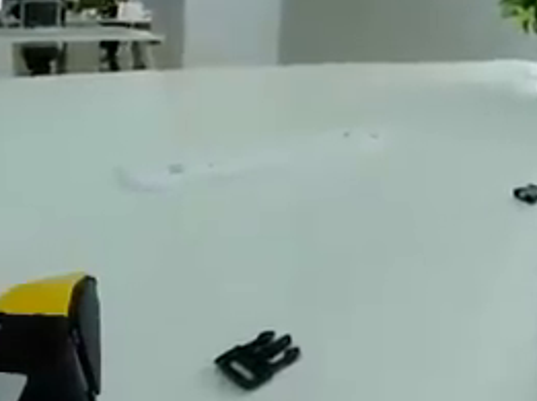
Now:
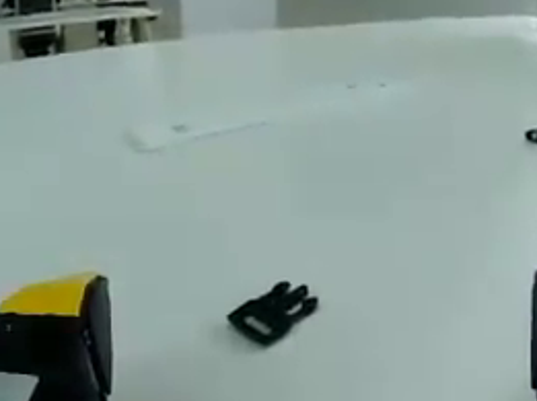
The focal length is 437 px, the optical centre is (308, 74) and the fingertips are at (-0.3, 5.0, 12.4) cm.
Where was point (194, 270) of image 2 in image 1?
[184, 313]
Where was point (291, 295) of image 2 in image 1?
[274, 343]
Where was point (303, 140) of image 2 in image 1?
[295, 189]
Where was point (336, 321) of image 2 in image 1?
[317, 370]
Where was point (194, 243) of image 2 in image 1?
[184, 286]
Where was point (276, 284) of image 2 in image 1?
[261, 333]
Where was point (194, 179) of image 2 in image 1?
[186, 222]
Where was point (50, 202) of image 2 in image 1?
[45, 232]
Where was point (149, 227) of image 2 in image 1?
[141, 266]
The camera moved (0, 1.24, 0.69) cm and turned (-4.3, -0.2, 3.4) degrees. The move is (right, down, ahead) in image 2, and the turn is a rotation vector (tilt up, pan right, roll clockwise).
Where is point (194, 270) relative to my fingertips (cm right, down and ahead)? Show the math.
Match in image 1: (184, 313)
Lens distortion: too large to triangulate
Estimated depth ≈ 16.0 cm
Right of the camera ≈ -4.6 cm
Down from the camera ≈ 8.0 cm
From the fingertips = (right, down, depth) − fingertips = (-4.6, 8.0, 16.0) − (-0.3, 5.0, 12.4) = (-4.3, 3.0, 3.6) cm
Between the fingers? no
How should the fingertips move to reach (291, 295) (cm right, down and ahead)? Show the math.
Match in image 1: (274, 343)
Lens distortion: too large to triangulate
Estimated depth ≈ 14.0 cm
Right of the camera ≈ -0.6 cm
Down from the camera ≈ 7.8 cm
From the fingertips = (right, down, depth) − fingertips = (-0.6, 7.8, 14.0) − (-0.3, 5.0, 12.4) = (-0.3, 2.8, 1.6) cm
Between the fingers? no
